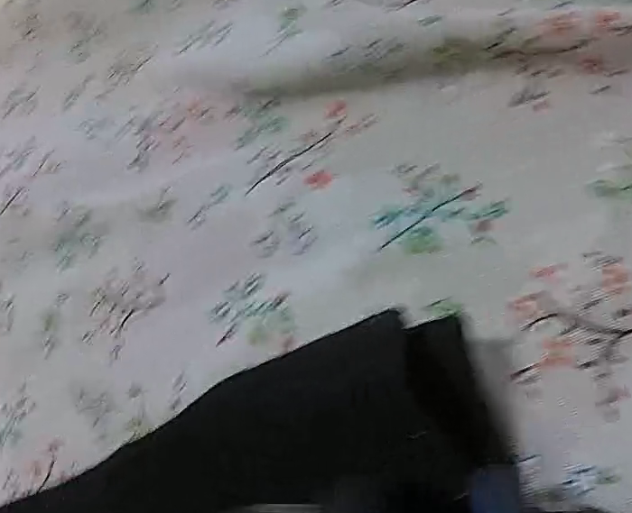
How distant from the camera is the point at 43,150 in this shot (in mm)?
410

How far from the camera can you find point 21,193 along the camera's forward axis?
1.318 feet

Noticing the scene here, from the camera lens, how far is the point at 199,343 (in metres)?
0.252

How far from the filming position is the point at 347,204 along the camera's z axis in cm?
24.7

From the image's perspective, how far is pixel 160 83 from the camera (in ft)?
1.192

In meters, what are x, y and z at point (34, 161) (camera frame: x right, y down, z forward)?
(-0.187, -0.064, 0.411)

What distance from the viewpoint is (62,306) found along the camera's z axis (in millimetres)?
321

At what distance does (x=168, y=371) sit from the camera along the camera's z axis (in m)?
0.253

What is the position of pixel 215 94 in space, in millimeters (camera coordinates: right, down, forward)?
(-52, -81, 327)

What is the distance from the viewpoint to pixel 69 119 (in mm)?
408

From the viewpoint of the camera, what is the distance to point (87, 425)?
266 millimetres
